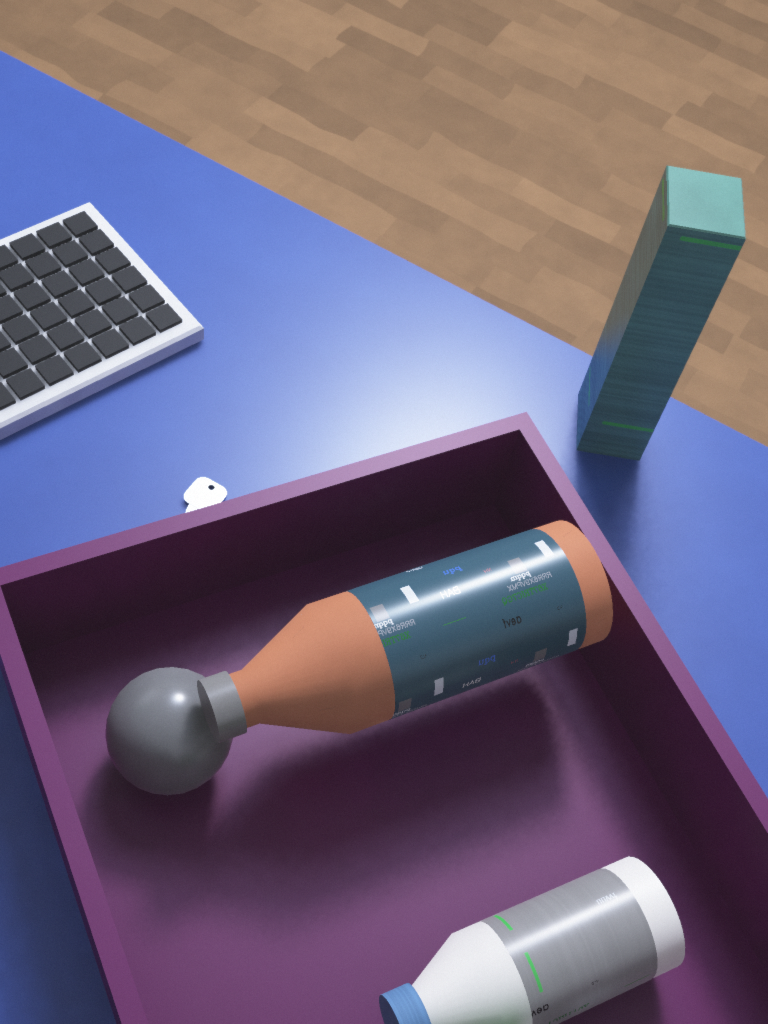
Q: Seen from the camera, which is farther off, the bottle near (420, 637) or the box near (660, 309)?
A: The box is further away.
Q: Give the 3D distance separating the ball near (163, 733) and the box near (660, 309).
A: About 33.7 cm.
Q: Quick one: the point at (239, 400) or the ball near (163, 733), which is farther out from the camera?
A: I think the point at (239, 400).
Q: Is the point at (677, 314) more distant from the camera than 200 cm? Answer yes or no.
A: No
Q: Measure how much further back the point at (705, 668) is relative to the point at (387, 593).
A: About 11.7 cm further away.
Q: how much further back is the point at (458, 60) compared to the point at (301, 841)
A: It's 160.8 cm farther away.
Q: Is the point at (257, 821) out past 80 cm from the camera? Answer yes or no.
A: No
